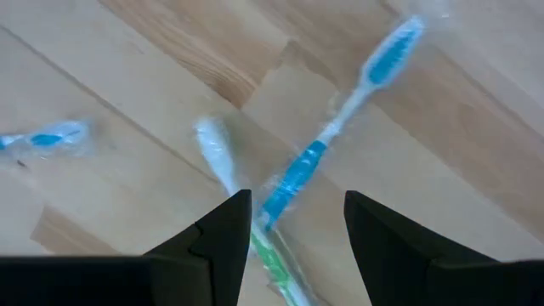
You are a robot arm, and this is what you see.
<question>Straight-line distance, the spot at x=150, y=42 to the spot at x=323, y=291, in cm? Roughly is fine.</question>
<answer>My estimate is 18 cm.</answer>
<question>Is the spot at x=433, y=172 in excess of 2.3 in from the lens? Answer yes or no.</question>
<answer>yes</answer>
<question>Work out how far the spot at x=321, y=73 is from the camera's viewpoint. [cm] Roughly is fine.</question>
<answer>Estimated at 13 cm.</answer>
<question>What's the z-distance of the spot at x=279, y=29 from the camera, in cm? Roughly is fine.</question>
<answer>Estimated at 13 cm.</answer>
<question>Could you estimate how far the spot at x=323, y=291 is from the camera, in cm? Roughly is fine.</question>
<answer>18 cm, roughly.</answer>
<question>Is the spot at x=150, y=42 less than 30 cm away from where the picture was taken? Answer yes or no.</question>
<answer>yes</answer>
